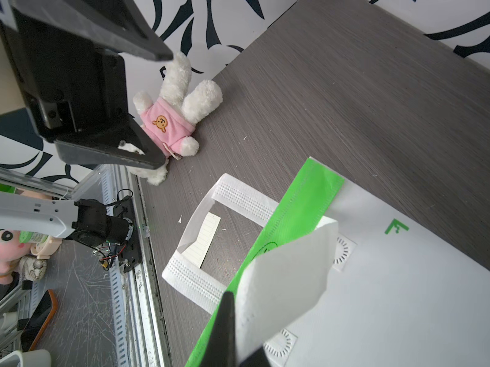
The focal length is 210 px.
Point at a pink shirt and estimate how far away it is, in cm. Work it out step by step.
Position in the image: (164, 126)
Edge pixels: (149, 108), (181, 142)
Span in the image = √((181 − 149)² + (142 − 108)²) = 47 px
True span ≈ 11.2 cm
Distance from the camera = focal length × true span ÷ span in the image = 210 × 11.2 ÷ 47 = 50.0 cm
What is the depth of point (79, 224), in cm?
44.4
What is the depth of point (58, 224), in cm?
41.6
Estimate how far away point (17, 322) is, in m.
0.690
